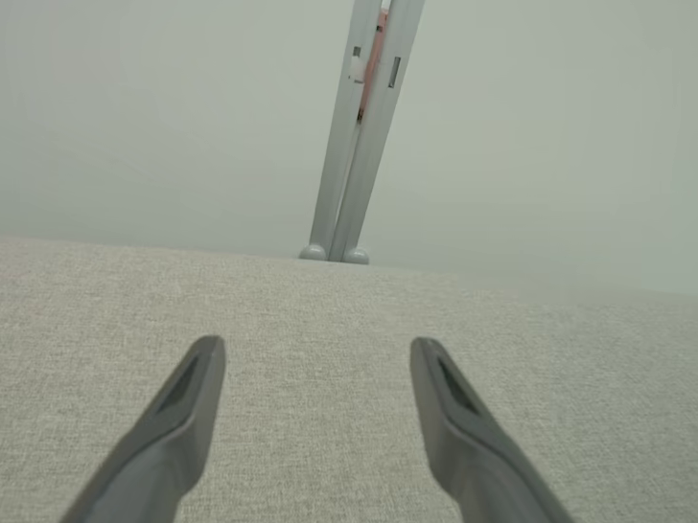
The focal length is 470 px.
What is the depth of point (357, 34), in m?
0.549
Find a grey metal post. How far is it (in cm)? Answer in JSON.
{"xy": [370, 132], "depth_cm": 61.8}
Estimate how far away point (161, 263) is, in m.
0.341
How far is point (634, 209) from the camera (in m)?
0.742
